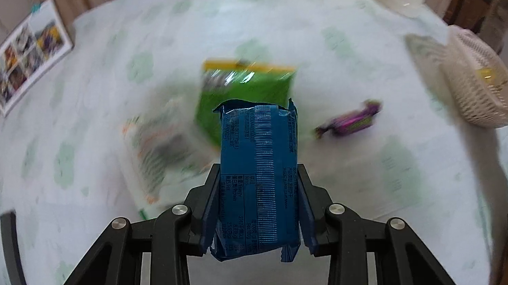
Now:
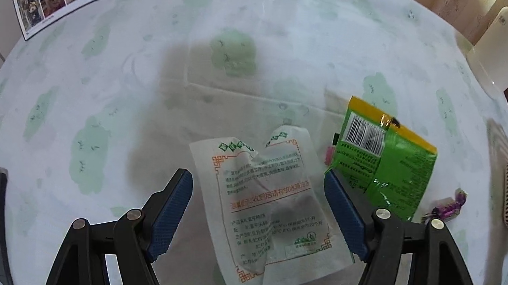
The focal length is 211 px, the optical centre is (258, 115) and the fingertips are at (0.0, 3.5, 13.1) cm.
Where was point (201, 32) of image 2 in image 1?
[120, 63]
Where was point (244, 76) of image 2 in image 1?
[146, 80]
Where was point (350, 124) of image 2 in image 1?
[205, 78]
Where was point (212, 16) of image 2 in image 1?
[127, 49]
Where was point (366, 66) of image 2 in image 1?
[241, 37]
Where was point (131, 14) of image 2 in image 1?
[75, 68]
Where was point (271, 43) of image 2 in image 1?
[165, 52]
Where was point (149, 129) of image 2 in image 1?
[96, 133]
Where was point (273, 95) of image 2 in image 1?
[165, 84]
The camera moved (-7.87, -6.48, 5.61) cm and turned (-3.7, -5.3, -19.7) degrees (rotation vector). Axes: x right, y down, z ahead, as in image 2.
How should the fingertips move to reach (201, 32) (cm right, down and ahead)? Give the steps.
In image 1: (120, 63)
Lens distortion: too large to triangulate
Depth by eye ≈ 20.7 cm
Right of the camera ≈ -6.2 cm
Down from the camera ≈ -8.9 cm
From the fingertips = (right, down, depth) − fingertips = (-6.2, -8.9, 20.7) − (0.0, 3.5, 13.1) = (-6.2, -12.4, 7.6) cm
Would closing now pinch that exact spot? no
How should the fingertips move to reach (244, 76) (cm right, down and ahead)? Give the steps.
In image 1: (146, 80)
Lens distortion: too large to triangulate
Depth by eye ≈ 18.1 cm
Right of the camera = (x − centre x) × depth / focal length = (244 − 258) × 18.1 / 211 = -1.2 cm
Down from the camera = (y − centre y) × depth / focal length = (76 − 115) × 18.1 / 211 = -3.3 cm
From the fingertips = (right, down, depth) − fingertips = (-1.2, -3.3, 18.1) − (0.0, 3.5, 13.1) = (-1.2, -6.8, 5.0) cm
Would closing now pinch that exact spot? no
